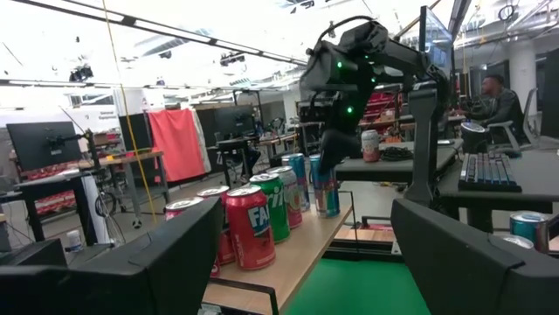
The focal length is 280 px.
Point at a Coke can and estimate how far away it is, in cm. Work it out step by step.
Location: (284, 171)
Edges: (279, 167), (301, 222)
Apparent span = sqrt((301 - 279)^2 + (222 - 167)^2) = 59 px
Physical span ≈ 12.5 cm
Distance from the camera = focal length * physical span / apparent span = 280 * 12.5 / 59 = 59.3 cm
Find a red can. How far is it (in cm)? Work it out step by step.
Location: (247, 201)
Edges: (230, 231), (269, 224)
Apparent span = sqrt((269 - 230)^2 + (231 - 224)^2) = 40 px
Physical span ≈ 6.0 cm
Distance from the camera = focal length * physical span / apparent span = 280 * 6.0 / 40 = 42.0 cm
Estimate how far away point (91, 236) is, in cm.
306.2
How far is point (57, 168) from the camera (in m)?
2.847
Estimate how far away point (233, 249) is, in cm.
45.0
